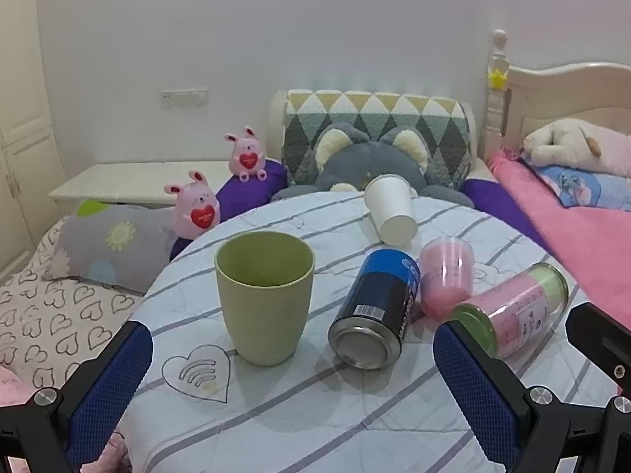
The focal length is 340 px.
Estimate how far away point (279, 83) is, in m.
1.275
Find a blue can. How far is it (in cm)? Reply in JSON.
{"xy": [375, 310], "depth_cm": 26.2}
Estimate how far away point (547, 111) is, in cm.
103.3
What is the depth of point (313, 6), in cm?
108.6
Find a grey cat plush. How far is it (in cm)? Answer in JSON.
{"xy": [370, 160], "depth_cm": 99.9}
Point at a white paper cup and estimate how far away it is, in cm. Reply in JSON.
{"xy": [390, 210], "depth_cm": 43.3}
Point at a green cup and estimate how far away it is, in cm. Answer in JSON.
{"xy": [264, 295], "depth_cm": 23.5}
